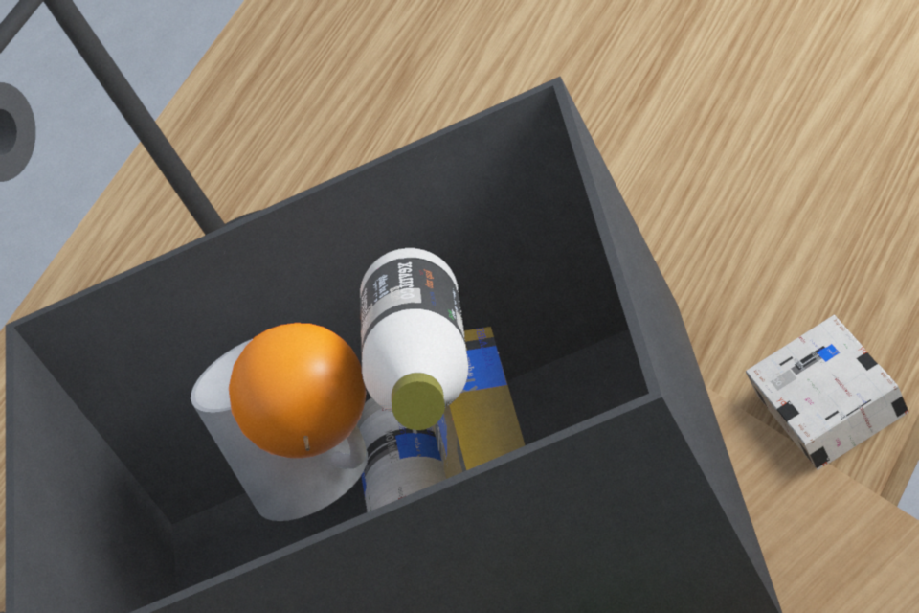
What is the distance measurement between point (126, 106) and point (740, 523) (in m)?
0.583

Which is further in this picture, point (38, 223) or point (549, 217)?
point (38, 223)

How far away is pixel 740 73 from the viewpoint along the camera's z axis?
5.676 ft

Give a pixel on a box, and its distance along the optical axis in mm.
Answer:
[827,392], 1439 mm

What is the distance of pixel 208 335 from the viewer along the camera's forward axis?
5.032 ft

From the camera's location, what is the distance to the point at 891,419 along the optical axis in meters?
1.434

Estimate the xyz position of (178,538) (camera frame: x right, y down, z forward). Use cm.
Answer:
(-20.0, 16.5, 163.0)

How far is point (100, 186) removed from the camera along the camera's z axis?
358.9 centimetres

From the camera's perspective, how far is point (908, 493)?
2.532 metres

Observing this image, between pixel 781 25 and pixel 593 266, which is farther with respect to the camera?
pixel 781 25

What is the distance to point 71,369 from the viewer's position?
153.5 centimetres

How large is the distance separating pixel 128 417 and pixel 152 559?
99 millimetres

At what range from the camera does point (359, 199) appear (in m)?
1.478

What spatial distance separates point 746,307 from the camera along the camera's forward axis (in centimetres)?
156.0

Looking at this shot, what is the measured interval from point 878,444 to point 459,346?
0.945 ft

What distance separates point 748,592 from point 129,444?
1.559 feet

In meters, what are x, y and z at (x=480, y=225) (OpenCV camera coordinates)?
(0.014, -0.053, 1.507)

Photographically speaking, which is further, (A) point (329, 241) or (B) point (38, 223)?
(B) point (38, 223)
